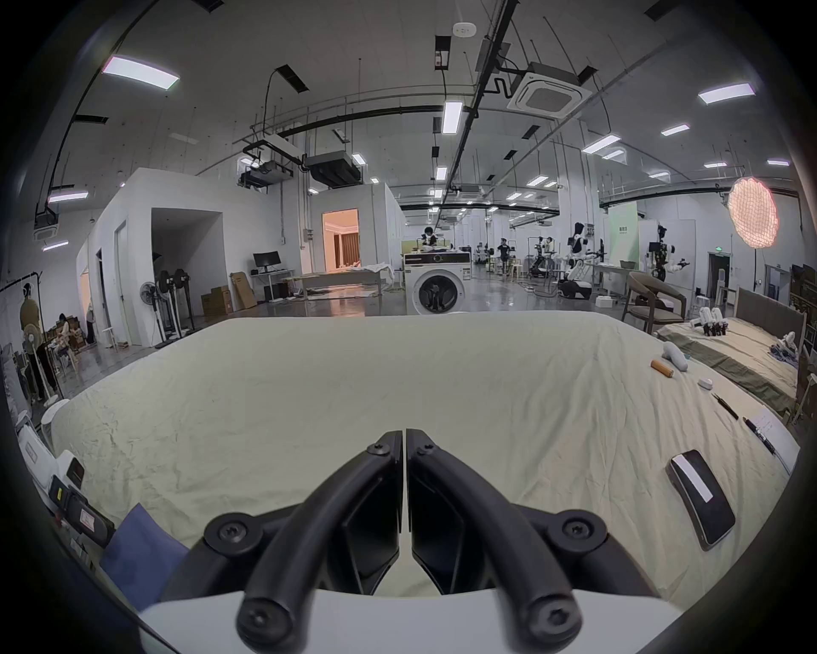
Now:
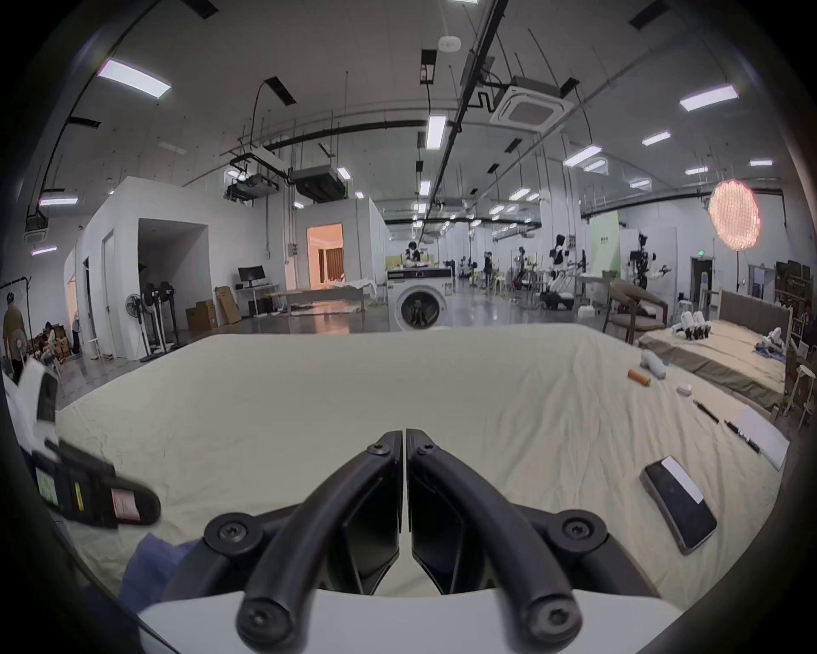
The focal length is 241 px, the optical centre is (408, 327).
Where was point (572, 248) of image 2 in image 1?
[590, 237]
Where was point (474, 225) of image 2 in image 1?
[491, 211]
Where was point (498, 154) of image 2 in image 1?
[516, 141]
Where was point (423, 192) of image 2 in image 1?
[439, 177]
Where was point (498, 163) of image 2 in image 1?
[515, 150]
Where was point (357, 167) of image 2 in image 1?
[372, 153]
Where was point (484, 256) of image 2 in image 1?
[501, 243]
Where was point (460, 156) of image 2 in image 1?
[477, 142]
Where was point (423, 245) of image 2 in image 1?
[439, 230]
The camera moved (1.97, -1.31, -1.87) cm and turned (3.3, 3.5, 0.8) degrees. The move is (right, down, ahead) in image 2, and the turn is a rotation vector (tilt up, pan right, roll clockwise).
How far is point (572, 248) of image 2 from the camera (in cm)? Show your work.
Match in image 1: (590, 237)
Lens distortion: too large to triangulate
Estimated depth ~ 588.1 cm
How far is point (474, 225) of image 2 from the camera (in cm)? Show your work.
Match in image 1: (491, 211)
Lens distortion: too large to triangulate
Estimated depth ~ 735.8 cm
